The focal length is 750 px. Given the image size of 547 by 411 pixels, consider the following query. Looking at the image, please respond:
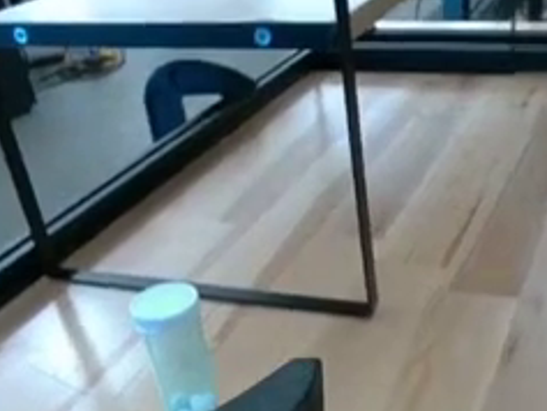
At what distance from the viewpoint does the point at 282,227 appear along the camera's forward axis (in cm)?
46.6

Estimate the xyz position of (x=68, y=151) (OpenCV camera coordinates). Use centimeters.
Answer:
(-76.9, -20.1, 309.0)

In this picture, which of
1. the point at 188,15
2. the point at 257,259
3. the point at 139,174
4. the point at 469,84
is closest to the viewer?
the point at 188,15

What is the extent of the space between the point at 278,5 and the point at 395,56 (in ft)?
1.33

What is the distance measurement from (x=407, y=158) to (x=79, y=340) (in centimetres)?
26.3

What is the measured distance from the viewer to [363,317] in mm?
366

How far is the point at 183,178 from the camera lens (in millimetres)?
558

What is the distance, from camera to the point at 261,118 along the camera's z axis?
25.73 inches

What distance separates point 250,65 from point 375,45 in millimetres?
124

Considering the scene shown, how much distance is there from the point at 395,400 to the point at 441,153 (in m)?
0.27

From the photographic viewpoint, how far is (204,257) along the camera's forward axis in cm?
44.7

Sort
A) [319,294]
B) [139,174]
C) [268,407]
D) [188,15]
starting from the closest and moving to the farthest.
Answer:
[268,407] → [188,15] → [319,294] → [139,174]

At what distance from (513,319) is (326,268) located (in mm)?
112

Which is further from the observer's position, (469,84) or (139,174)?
(469,84)

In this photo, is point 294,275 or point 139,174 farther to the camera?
point 139,174

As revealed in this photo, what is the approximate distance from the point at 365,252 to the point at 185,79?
347 mm

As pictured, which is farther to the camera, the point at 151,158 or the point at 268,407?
the point at 151,158

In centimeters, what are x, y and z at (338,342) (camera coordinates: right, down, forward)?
(3.1, 6.5, 34.9)

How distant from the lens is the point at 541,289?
1.182 ft

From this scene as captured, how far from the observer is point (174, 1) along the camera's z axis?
37.8 cm

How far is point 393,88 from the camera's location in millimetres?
684

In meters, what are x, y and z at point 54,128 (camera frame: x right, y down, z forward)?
(-0.880, -0.310, 3.326)

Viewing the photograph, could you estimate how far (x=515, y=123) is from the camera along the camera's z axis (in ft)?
1.86
